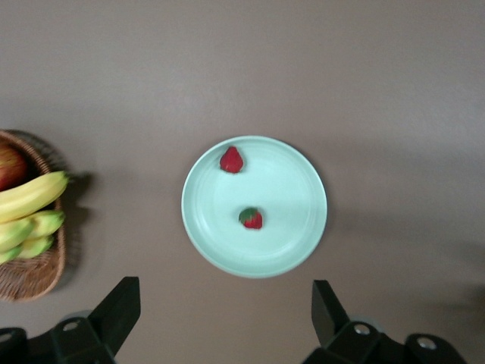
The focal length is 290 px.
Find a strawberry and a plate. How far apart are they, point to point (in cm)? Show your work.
Strawberry: pixel (231, 162), depth: about 38.5 cm
Plate: pixel (278, 182), depth: about 40.9 cm
Gap in the image plane: about 6.9 cm
Depth gap = 40.9 - 38.5 = 2.4 cm
Total distance = sqrt(gap in the image plane^2 + depth gap^2) = sqrt(6.9^2 + 2.4^2) = 7.3 cm
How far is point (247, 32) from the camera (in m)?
0.378
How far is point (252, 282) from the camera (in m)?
0.451
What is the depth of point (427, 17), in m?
0.348
